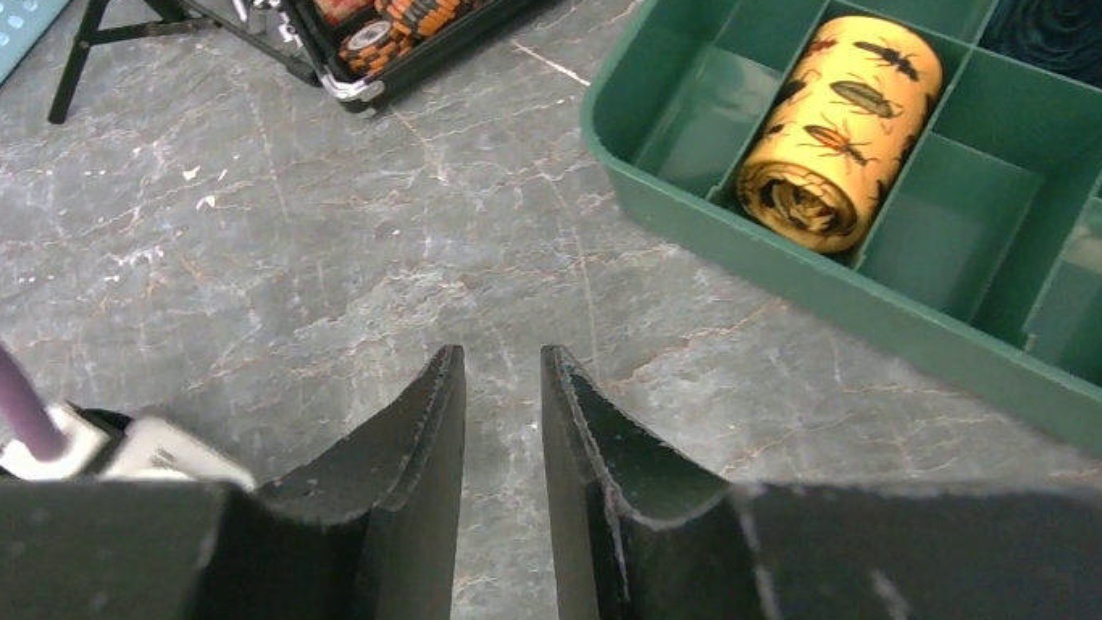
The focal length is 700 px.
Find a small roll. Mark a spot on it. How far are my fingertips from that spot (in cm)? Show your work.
Where the fingertips would meet: at (502, 358), depth ≈ 15.0 cm
Small roll: at (862, 87), depth ≈ 26.6 cm
Ahead = object depth - fingertip depth = 26.6 - 15.0 = 11.6 cm
Right of the fingertips ≈ 13.7 cm
Down from the fingertips ≈ -9.0 cm
Straight-line distance = √(ahead² + right² + down²) = √(11.6² + 13.7² + (-9.0)²) = 20.1 cm
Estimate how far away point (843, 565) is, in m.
0.03
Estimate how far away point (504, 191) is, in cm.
37.5
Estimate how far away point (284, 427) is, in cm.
36.3
